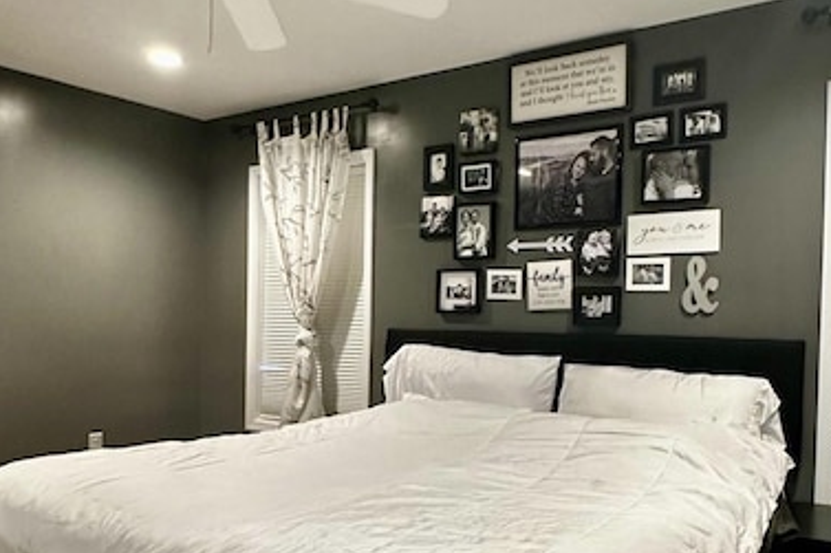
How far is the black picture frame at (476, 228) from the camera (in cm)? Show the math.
Endpoints: (474, 203), (474, 261)
Physical span ≈ 31.0 cm
Span in pixels = 261 - 203 = 58 px
Focal length ≈ 770 px
Depth = focal length × physical span / span in pixels = 770 × 31.0 / 58 = 411.6 cm
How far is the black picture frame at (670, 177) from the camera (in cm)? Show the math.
Endpoints: (640, 177), (709, 177)
Physical span ≈ 31.0 cm
Span in pixels = 709 - 640 = 69 px
Depth = focal length × physical span / span in pixels = 770 × 31.0 / 69 = 345.9 cm
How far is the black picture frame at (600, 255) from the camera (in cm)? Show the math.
Endpoints: (597, 228), (597, 284)
Physical span ≈ 26.6 cm
Span in pixels = 284 - 228 = 56 px
Depth = focal length × physical span / span in pixels = 770 × 26.6 / 56 = 365.8 cm
